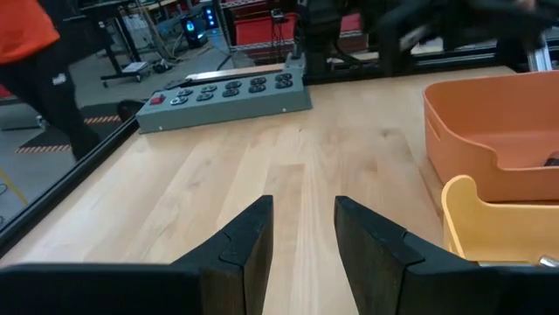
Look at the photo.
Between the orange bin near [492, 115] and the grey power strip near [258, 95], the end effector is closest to the orange bin.
